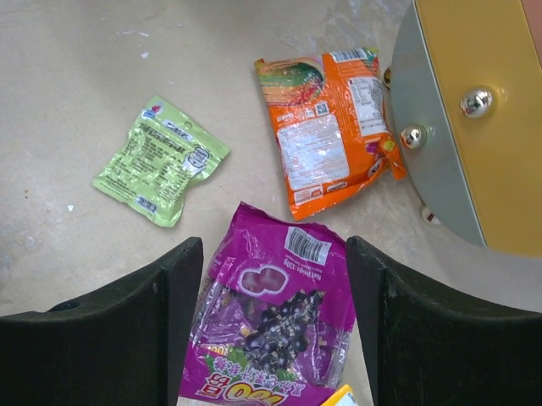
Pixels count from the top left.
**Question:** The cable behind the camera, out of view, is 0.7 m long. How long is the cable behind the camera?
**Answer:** 0.7 m

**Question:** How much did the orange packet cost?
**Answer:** Can't tell from the photo.

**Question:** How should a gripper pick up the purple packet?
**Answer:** Gently, without tearing or crushing it.

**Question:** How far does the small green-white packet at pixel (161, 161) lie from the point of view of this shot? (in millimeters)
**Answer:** 310 millimetres.

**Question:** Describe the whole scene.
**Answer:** Several colourful packets, including green, orange and purple ones, lie on a pale grey surface. Two black gripper fingers reach in from the bottom, and a grey and ochre object with shiny round metal studs is at the right.

